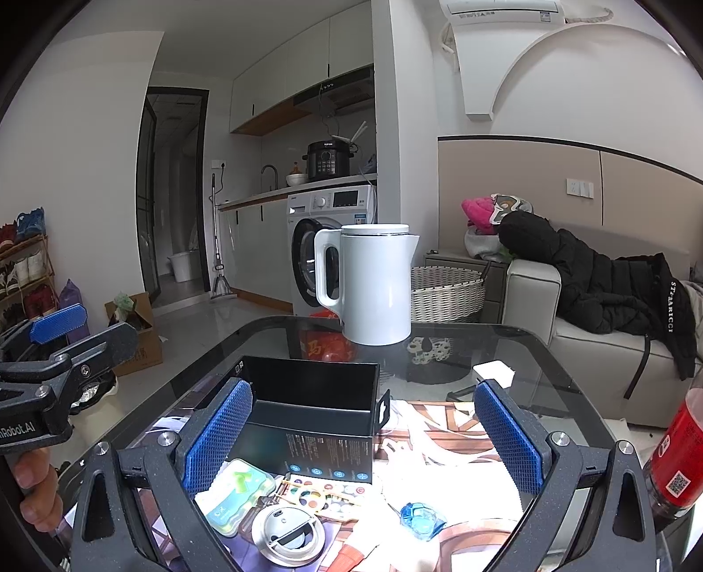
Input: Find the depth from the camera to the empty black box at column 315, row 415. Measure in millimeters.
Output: 309 mm
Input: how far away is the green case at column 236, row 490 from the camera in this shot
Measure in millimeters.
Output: 180 mm
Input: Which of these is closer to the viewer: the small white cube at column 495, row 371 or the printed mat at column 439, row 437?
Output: The printed mat
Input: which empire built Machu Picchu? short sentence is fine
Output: The Inca Empire built Machu Picchu.
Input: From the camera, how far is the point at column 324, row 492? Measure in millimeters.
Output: 193 mm
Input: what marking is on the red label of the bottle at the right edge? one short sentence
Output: It has a white square with a QR code on it.
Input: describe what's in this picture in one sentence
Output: A gripper with blue textured pads is over a glass table holding a kettle, an open box and small items, with a kitchen area and a sofa in the background.
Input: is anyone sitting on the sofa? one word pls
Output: No
